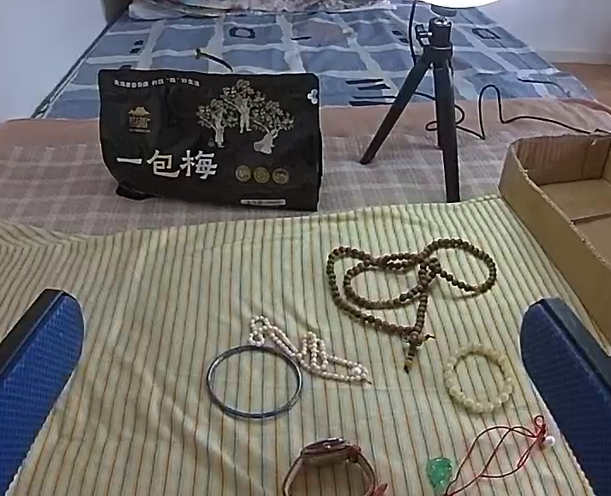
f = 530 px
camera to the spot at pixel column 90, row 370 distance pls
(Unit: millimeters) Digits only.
382
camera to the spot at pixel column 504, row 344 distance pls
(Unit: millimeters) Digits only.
411
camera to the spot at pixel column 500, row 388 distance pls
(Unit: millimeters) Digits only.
379
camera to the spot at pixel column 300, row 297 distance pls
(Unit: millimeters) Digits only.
458
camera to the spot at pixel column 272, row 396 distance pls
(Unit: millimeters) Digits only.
380
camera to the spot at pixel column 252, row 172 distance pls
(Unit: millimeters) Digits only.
536
